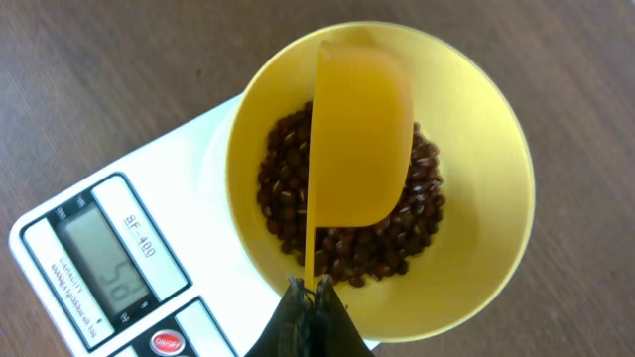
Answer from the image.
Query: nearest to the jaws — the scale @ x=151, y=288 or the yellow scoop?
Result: The yellow scoop.
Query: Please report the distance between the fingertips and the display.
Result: ~11.4 centimeters.
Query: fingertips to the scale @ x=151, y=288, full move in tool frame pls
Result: Left: 7.9 centimeters, down: 4.1 centimeters, forward: 4.6 centimeters.
